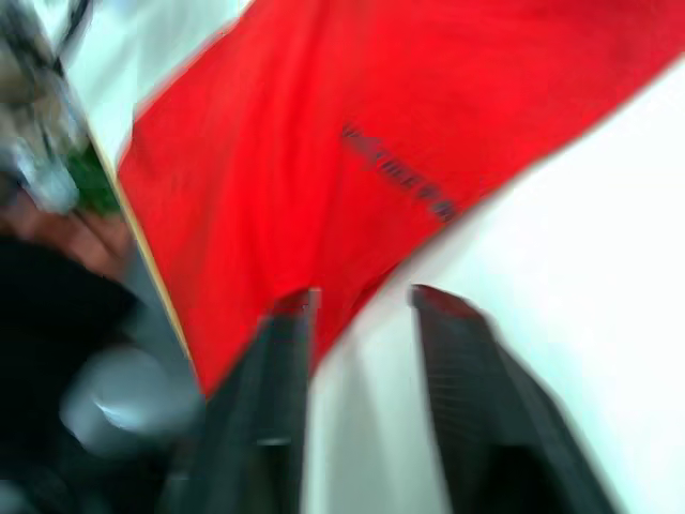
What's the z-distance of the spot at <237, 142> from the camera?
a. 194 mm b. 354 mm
a.
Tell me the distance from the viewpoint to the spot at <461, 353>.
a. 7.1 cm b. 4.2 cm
a.
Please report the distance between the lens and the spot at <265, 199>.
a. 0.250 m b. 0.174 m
b.
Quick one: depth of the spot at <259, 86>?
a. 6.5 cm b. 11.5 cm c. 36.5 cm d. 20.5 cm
d.
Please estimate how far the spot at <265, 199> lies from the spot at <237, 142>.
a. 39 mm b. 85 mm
a.
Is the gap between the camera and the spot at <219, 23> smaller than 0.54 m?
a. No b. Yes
b.
